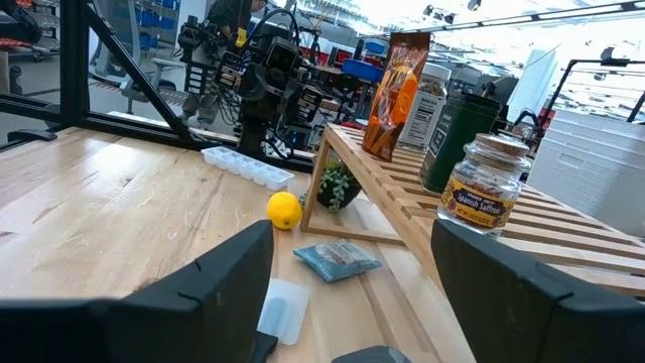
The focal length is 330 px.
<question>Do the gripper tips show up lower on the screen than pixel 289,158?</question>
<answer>Yes</answer>
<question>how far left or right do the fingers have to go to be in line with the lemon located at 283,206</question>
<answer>Left by 6.5 centimeters</answer>
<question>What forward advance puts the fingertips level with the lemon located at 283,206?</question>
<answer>33.5 centimeters</answer>
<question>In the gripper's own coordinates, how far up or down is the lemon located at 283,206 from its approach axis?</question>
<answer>Down by 14.8 centimeters</answer>
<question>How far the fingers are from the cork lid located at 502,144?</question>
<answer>13.0 centimeters</answer>
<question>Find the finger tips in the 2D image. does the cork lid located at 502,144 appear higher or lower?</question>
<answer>Higher</answer>
